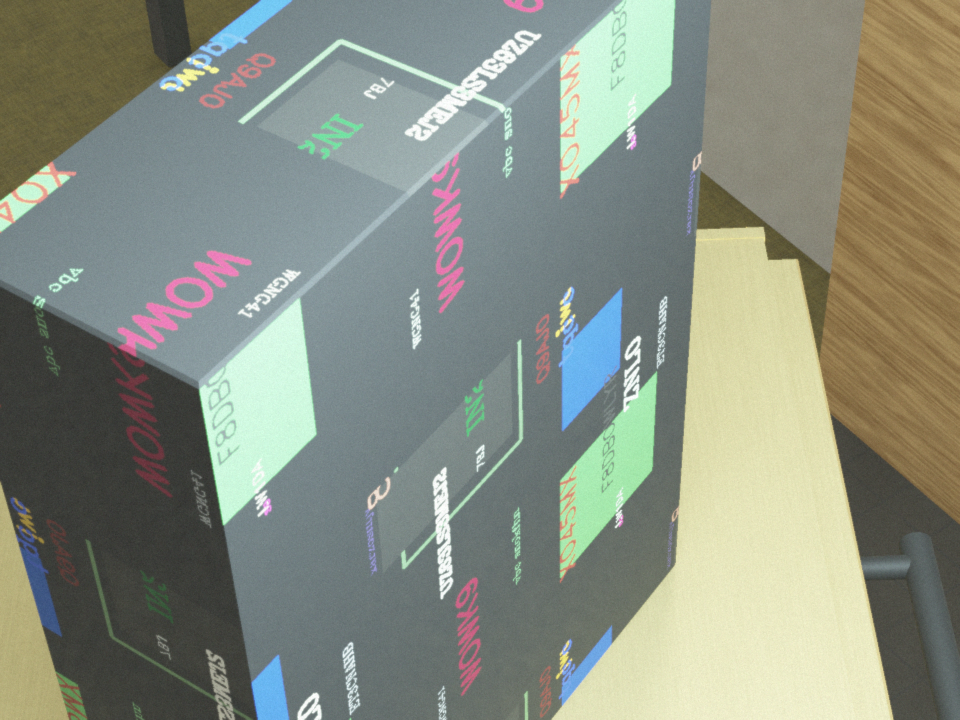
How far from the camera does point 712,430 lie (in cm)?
63.0

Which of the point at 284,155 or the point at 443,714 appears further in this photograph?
the point at 443,714

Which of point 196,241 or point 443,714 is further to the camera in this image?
point 443,714

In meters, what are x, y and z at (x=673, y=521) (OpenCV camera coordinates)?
(0.055, 0.046, 0.575)

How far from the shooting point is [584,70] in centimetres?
41.4

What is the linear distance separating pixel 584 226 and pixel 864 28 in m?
0.759

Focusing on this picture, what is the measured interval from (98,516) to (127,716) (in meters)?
0.071

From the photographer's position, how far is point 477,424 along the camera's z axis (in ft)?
1.440

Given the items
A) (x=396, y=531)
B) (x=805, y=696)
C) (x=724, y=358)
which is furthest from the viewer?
(x=724, y=358)

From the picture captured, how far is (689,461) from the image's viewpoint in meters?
0.622

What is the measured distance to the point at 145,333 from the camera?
0.350 meters

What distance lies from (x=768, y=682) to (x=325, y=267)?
25.2cm

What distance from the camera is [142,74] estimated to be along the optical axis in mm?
2965

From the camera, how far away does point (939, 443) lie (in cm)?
127.5

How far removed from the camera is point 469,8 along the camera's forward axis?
0.415m

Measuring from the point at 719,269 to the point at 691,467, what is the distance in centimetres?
9.0

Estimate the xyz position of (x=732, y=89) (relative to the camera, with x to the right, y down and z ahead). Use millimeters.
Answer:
(325, -348, 2621)

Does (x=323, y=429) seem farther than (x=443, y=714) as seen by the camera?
No

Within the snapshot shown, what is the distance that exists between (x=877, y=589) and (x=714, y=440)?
26.23 inches

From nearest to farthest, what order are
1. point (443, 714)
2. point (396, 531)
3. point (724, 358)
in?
point (396, 531) < point (443, 714) < point (724, 358)

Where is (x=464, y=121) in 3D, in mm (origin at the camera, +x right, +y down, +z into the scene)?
(-3, -45, 389)

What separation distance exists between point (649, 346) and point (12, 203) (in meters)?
0.185

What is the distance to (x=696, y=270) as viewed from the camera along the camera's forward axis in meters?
0.683
